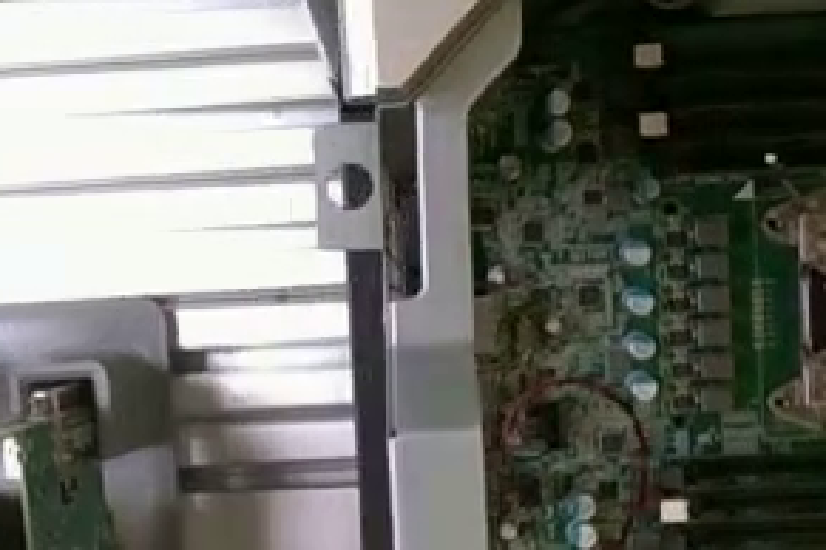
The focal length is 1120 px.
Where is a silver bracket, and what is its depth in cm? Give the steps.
Pixel: (347, 168)
Edge pixels: (345, 126), (352, 250)
Size in the image = sqrt((352 - 345)**2 + (250 - 126)**2) = 124 px
Real size ~ 2.4 cm
Distance = focal length * real size / size in the image = 1120 * 2.4 / 124 = 21.7 cm
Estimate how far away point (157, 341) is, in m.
0.370
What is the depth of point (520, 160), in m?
0.346
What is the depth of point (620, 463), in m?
0.350
